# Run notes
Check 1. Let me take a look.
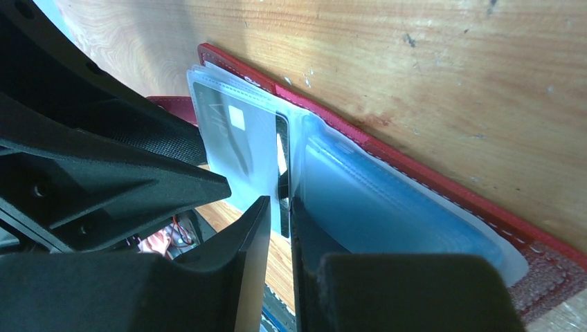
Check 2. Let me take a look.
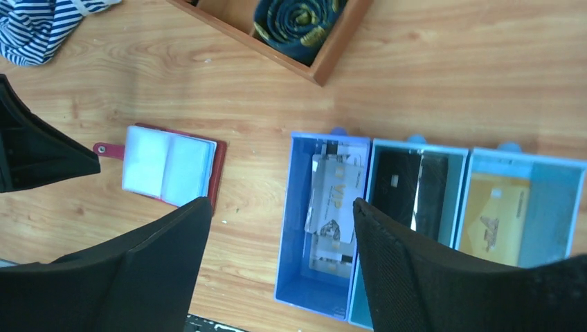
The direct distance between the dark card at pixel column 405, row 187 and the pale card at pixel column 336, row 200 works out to 7.5 centimeters.
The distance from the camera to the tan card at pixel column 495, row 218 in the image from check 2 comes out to 28.6 centimeters.
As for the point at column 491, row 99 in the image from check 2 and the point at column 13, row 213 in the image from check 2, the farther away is the point at column 13, row 213 in the image from check 2.
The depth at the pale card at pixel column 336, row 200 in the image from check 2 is 33.2 centimeters.
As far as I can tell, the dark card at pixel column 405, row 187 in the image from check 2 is 30.3 centimeters from the camera.
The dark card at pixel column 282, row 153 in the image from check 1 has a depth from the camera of 12.6 centimeters.
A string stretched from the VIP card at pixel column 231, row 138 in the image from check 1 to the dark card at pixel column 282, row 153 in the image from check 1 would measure 3.5 centimeters.
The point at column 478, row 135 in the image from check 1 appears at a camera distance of 6.9 centimeters.
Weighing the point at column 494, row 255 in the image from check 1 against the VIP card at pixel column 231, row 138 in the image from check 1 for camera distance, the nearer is the point at column 494, row 255 in the image from check 1.
